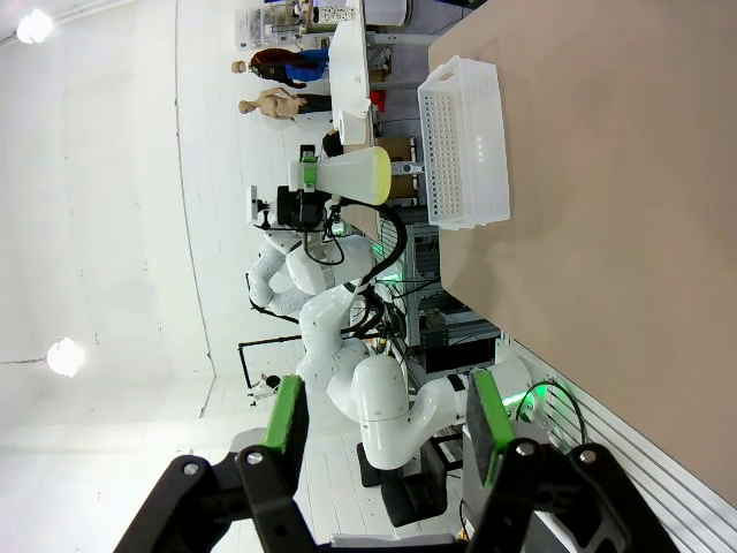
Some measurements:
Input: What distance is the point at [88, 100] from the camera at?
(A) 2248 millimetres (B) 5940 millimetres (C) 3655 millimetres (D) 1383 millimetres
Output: C
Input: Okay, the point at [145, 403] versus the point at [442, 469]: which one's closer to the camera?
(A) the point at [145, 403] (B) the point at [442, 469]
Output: B
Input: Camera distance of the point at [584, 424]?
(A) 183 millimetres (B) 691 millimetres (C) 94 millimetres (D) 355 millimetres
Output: B
